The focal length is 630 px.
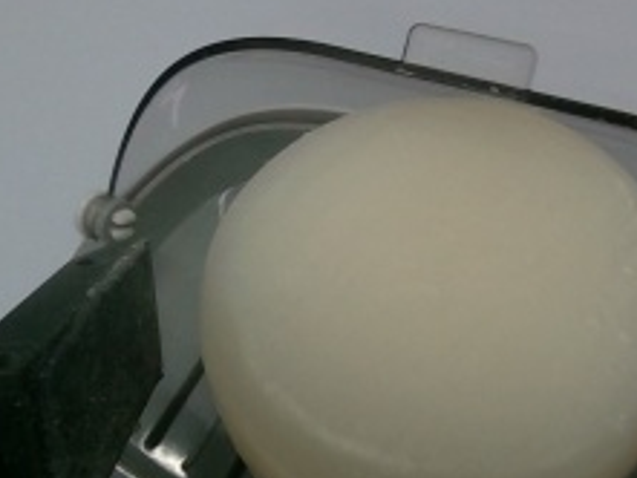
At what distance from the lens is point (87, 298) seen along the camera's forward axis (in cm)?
7.8

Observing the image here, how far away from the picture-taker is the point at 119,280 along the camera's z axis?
3.31 inches

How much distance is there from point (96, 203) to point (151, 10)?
117mm

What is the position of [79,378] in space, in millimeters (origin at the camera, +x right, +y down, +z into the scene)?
(-27, 16, 73)

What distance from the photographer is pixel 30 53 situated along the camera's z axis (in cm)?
22.6

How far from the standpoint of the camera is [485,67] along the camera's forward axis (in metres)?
0.079

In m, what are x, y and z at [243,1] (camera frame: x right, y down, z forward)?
(-0.024, -0.076, 0.202)

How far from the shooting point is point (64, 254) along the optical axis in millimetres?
186

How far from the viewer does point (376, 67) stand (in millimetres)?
85

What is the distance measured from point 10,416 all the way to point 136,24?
0.177m

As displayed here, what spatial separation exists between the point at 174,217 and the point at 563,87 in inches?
4.12

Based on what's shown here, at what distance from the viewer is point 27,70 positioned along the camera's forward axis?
8.77 inches

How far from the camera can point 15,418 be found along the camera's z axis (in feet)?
0.211

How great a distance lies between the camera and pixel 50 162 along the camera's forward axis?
0.203 metres

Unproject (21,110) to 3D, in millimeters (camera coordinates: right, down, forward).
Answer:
(-99, -43, 216)
